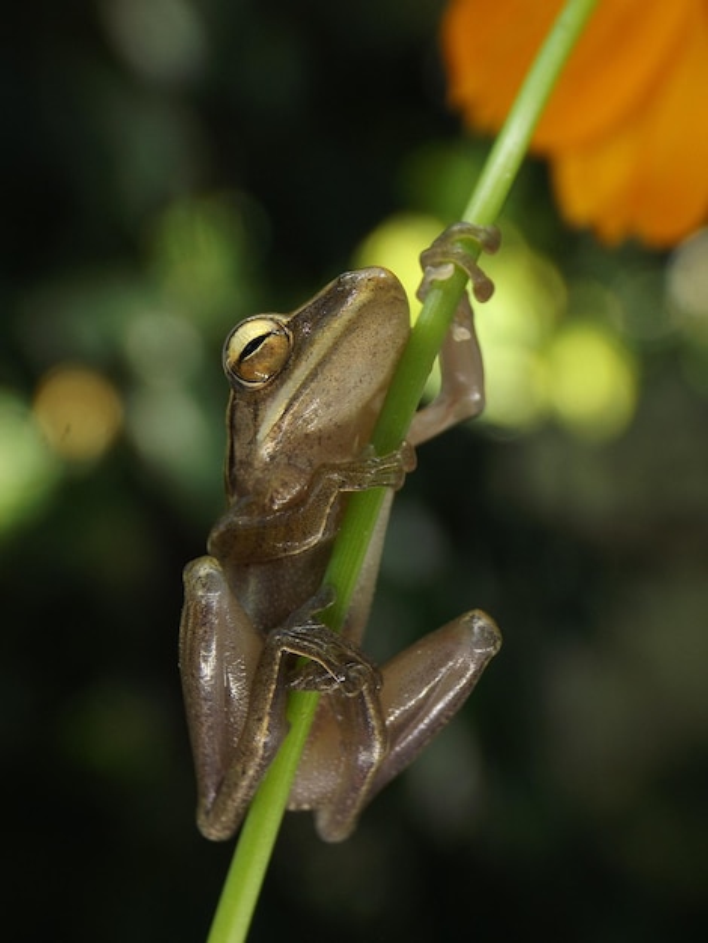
- Estimate the camera's range to the tree frog @ (x=288, y=561). I need it in cm.
- 16.4 centimeters.
- For this image, determine the depth of the spot at (x=577, y=89). I need it in cm.
- 17.0 centimeters.
- Give the depth of the spot at (x=687, y=97) relative to the camera. I need it in cm.
- 16.8 centimeters.
- I'd like the distance from the camera to the spot at (x=344, y=564). I need it in cm.
- 12.8 centimeters.
- Measure the spot at (x=687, y=97) to the tree frog @ (x=288, y=561), straight line. I need it in cm.
- 4.8 centimeters.
- what depth is the spot at (x=271, y=564) at
I need it in cm.
- 16.5 centimeters.
- Between the spot at (x=577, y=89) and the spot at (x=344, y=564), how far is it, in cm?
- 5.8 centimeters.
